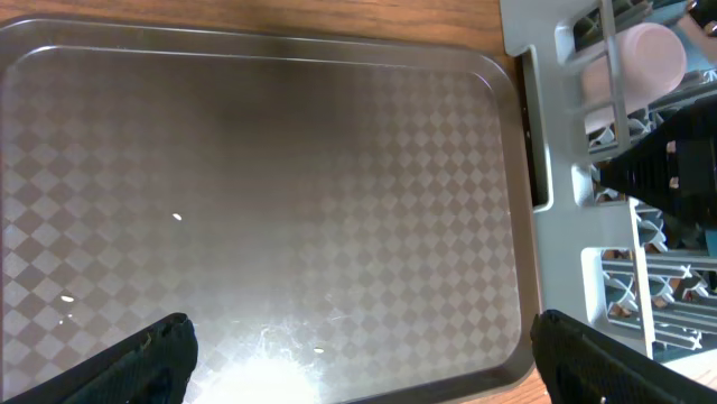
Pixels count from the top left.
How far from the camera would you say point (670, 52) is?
27.6 cm.
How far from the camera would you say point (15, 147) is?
23.1 cm.
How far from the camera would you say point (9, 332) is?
22.1 cm.
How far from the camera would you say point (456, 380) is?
30.7 cm.
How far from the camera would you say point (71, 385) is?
6.2 cm.
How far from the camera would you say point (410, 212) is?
30.9 cm.
